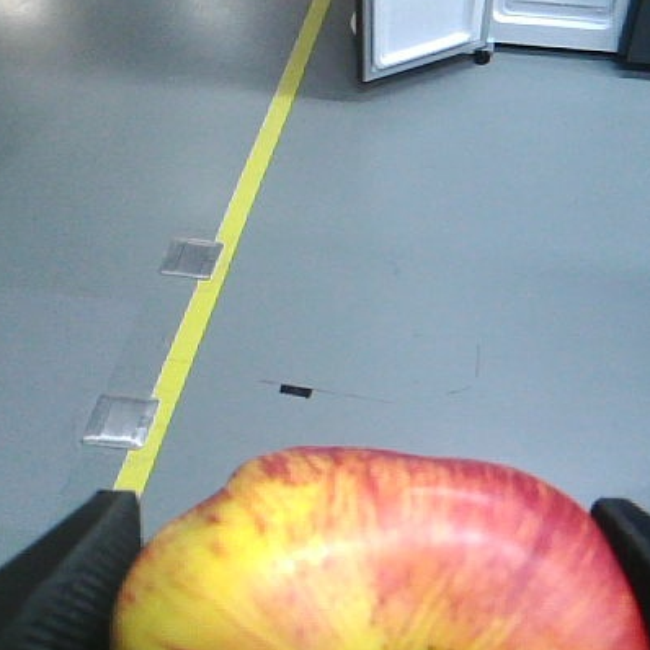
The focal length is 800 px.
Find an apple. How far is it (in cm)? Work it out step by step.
Position in the image: (361, 609)
Edge pixels: (116, 609), (637, 609)
Size in pixels = 637 - 116 = 521 px
True size: about 6.4 cm
Distance from the camera = focal length * true size / size in pixels = 800 * 6.4 / 521 = 9.8 cm
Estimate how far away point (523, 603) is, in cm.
9.5
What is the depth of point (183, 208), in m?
1.931
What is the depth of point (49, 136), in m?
2.125
